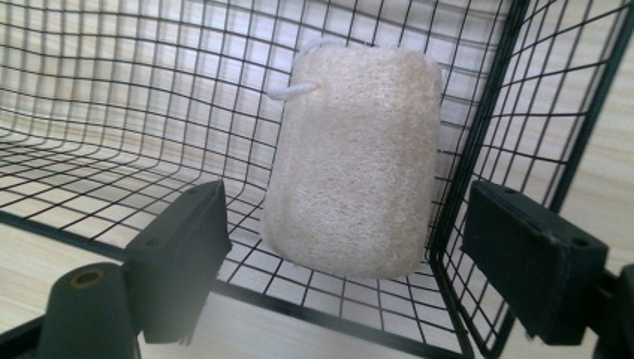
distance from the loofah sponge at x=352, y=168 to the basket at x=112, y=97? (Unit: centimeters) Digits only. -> 16.2
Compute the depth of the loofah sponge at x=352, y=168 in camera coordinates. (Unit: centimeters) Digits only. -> 10.8
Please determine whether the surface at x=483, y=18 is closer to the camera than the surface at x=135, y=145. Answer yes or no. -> Yes
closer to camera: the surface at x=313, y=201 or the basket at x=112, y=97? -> surface at x=313, y=201
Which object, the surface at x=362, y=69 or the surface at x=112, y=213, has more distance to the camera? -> surface at x=112, y=213
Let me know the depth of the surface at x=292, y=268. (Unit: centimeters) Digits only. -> 18.6
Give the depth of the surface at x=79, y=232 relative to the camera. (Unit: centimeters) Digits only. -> 21.0
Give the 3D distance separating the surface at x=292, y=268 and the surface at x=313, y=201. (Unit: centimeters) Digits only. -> 8.8
